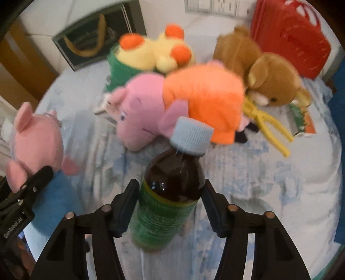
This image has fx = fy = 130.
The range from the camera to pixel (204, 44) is 0.307m.
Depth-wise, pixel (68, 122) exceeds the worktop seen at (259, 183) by 0.086m.
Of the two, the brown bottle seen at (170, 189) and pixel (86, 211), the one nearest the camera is the brown bottle seen at (170, 189).
